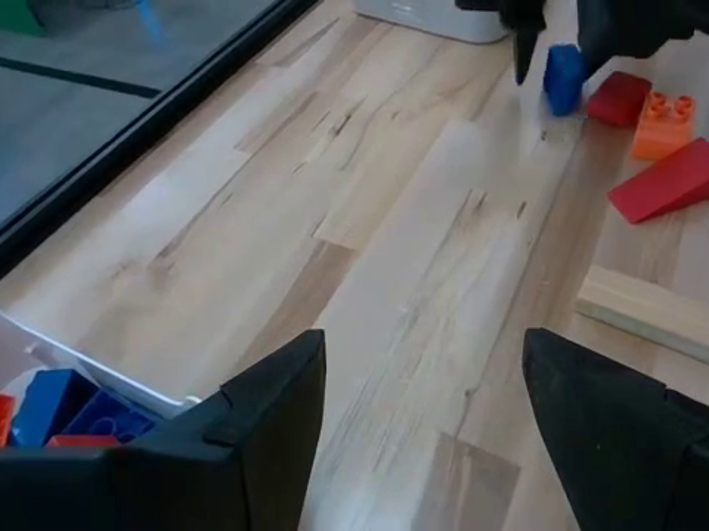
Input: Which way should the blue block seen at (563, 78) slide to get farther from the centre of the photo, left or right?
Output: right
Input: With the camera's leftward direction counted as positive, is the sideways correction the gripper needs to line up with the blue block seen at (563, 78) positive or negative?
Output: negative
